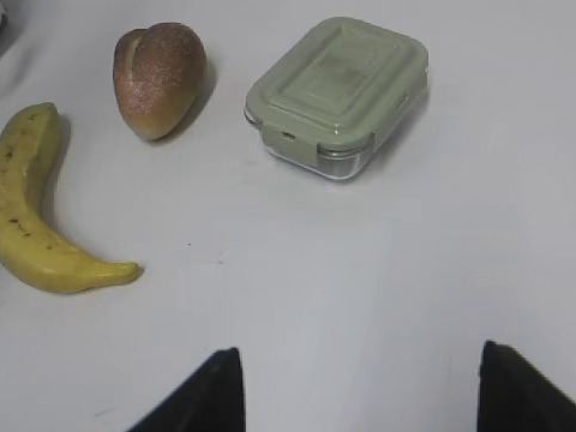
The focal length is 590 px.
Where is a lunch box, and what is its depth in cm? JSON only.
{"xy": [337, 93], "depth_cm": 43.1}
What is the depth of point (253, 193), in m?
0.450
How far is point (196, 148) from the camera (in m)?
0.477
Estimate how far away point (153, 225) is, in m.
0.431
